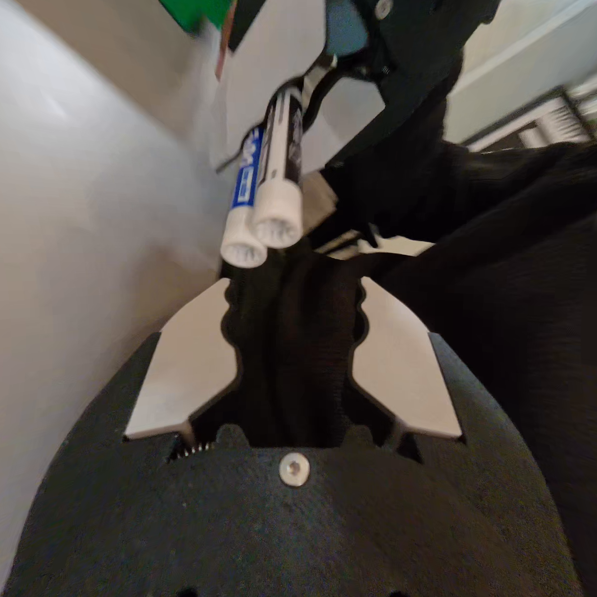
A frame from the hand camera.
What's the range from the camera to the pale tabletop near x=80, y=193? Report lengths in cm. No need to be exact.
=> 12 centimeters
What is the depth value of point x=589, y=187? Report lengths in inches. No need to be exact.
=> 9 inches
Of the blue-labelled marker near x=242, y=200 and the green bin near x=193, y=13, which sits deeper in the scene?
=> the green bin
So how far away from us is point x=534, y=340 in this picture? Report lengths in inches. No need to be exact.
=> 7 inches
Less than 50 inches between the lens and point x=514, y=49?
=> no
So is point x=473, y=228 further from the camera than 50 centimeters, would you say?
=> no
